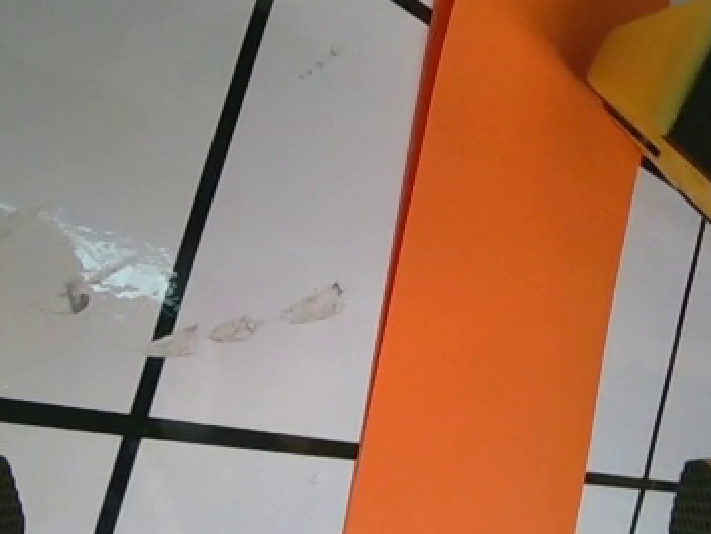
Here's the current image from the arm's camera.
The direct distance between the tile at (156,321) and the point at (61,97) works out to four centimetres.
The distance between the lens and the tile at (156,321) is fifteen centimetres.
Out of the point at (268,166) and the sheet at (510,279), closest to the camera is the point at (268,166).
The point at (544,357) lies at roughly twenty-three centimetres from the camera.
